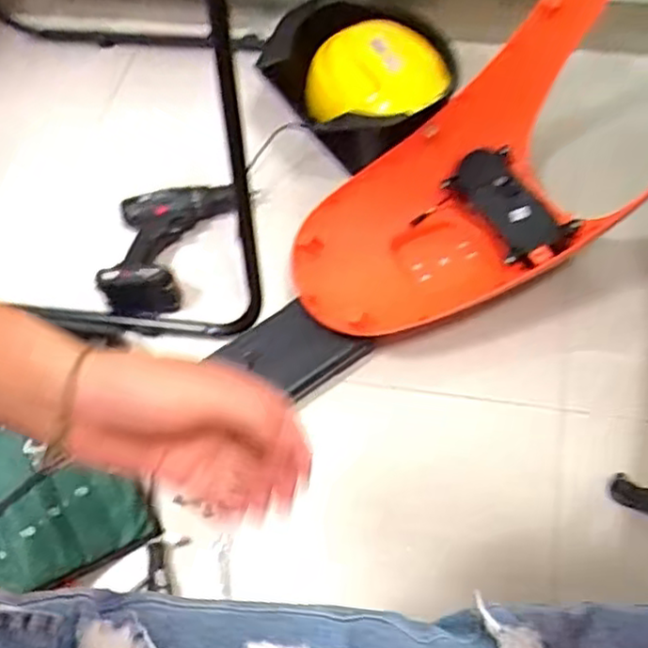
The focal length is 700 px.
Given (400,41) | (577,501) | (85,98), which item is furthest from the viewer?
(85,98)

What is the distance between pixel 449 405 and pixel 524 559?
0.684ft

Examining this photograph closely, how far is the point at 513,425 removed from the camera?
0.841 m

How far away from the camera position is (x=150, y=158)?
4.483 ft

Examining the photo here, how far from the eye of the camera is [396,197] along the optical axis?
0.936 m

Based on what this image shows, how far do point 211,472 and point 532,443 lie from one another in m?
0.561

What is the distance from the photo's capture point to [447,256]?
972 mm

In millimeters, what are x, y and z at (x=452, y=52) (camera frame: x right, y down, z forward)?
(212, -443, 1161)

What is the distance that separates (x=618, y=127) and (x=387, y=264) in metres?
0.435

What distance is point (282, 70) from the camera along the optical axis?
1.033 meters

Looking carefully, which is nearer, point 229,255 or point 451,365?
point 451,365

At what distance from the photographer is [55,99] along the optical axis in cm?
137.1

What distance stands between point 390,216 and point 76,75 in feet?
2.330

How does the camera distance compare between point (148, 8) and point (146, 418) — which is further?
point (148, 8)

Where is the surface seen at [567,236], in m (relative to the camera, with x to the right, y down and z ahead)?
(0.304, -0.109, 0.862)

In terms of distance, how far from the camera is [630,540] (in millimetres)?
787

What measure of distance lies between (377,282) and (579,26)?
40.1 cm

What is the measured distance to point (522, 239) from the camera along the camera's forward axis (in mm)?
927

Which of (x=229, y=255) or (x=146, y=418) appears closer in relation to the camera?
(x=146, y=418)

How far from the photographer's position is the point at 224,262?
102.6 cm

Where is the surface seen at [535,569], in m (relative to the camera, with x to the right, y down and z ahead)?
(0.257, 0.299, 0.818)

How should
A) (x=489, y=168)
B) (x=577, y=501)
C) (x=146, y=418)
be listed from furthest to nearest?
1. (x=489, y=168)
2. (x=577, y=501)
3. (x=146, y=418)

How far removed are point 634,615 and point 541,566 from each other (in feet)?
0.967
